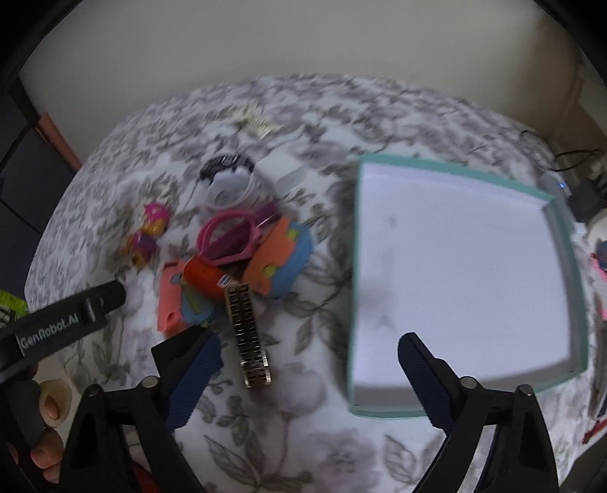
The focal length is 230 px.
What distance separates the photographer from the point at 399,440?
0.448 ft

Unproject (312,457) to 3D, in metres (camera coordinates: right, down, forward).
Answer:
(0.004, 0.150, 0.140)

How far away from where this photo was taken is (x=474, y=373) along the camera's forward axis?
0.483 feet

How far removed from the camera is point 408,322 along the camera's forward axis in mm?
174

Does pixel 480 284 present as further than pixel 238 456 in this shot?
Yes

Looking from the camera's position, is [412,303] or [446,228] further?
[446,228]

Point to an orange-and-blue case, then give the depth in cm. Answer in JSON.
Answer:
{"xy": [280, 256], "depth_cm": 19.1}

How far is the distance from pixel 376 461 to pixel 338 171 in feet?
0.942

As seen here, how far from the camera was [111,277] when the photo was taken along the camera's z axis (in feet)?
0.757

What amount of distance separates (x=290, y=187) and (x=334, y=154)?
0.249ft

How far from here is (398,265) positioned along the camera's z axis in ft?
0.636

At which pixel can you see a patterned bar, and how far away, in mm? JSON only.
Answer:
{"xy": [249, 334], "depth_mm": 162}

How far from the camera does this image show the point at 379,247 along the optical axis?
0.202m

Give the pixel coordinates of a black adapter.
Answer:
(585, 193)

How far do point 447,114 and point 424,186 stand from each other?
0.215 m

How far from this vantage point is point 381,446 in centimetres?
13.7

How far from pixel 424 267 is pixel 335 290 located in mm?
83

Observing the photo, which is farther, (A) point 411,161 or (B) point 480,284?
(A) point 411,161

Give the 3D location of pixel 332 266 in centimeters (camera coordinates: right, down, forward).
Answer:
(2.2, 0.0, 20.4)

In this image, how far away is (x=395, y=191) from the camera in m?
0.224
